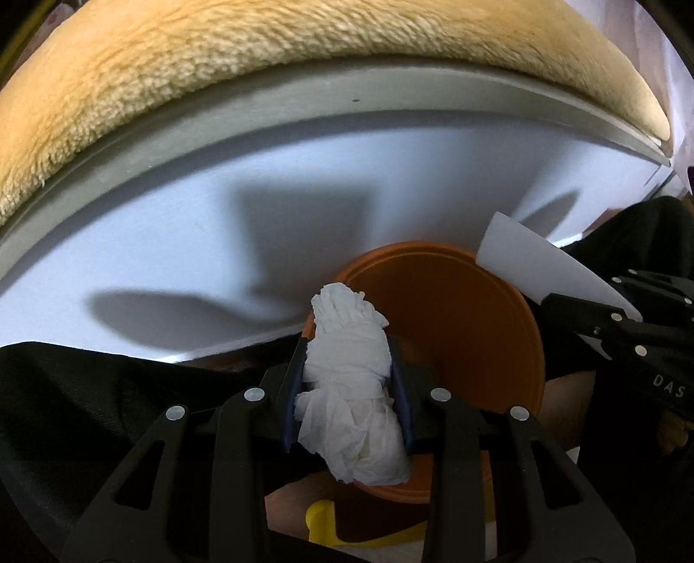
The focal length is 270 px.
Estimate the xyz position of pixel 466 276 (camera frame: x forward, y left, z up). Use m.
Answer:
(0.263, -0.123, 0.005)

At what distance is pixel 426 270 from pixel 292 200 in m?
0.17

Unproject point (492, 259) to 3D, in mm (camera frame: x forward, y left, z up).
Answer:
(145, -87, 13)

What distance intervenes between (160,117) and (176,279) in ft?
0.49

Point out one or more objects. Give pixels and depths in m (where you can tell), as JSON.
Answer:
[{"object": "crumpled white tissue wad", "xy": [351, 381], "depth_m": 0.088}, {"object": "orange bin", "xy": [460, 329], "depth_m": 0.319}, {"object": "foam sheet", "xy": [534, 269], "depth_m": 0.124}, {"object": "fuzzy tan blanket", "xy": [260, 56]}]

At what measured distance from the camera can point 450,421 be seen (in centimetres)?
6.5

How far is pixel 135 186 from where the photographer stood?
9.0 cm

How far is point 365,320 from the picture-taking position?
0.11 meters

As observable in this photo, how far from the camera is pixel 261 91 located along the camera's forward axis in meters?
0.06

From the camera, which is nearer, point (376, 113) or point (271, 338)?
point (376, 113)

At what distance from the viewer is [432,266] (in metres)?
0.27

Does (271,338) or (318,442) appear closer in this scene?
(318,442)

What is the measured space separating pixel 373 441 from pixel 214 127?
0.11m

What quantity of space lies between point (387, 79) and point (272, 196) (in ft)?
0.30

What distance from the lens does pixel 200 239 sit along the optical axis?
0.484ft

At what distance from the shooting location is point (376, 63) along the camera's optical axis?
66mm

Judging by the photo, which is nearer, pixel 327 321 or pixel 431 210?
pixel 327 321

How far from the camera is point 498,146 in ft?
0.48
